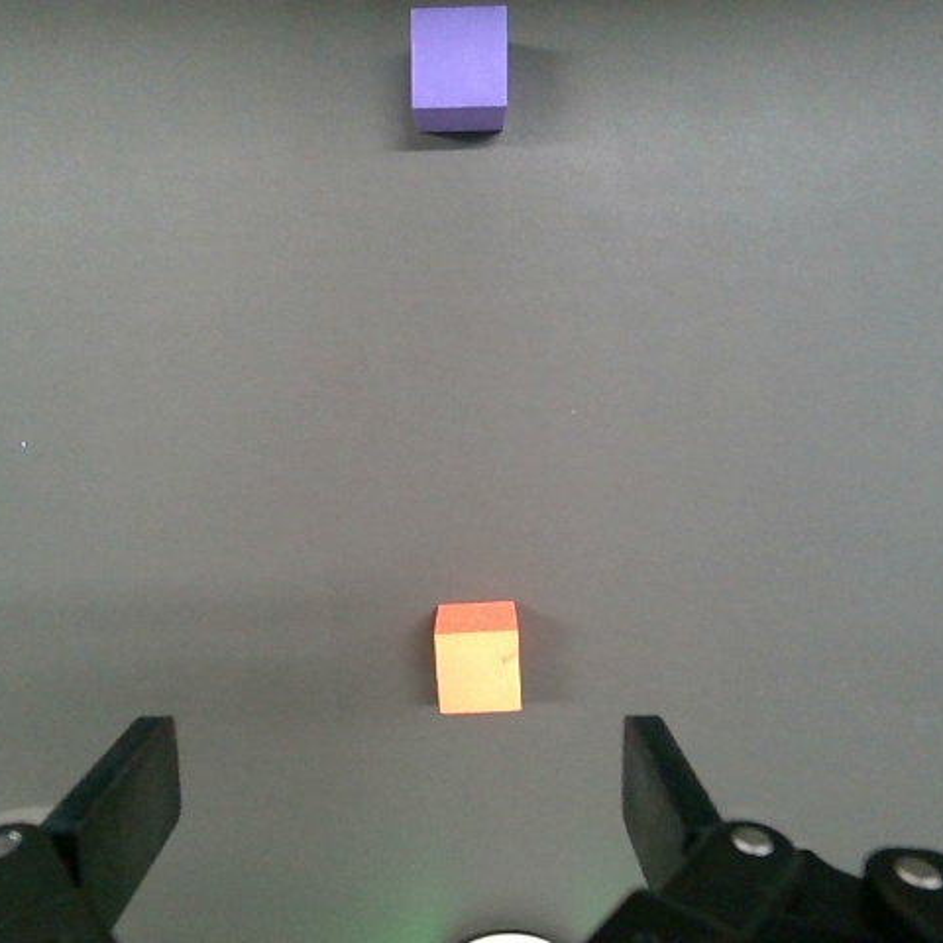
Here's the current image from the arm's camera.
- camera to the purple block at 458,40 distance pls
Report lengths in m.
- That's 0.48 m.
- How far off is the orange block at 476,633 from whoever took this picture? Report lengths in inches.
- It's roughly 22 in from the lens.
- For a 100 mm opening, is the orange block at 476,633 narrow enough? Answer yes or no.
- Yes
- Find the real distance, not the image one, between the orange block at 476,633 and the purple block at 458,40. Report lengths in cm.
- About 40 cm.
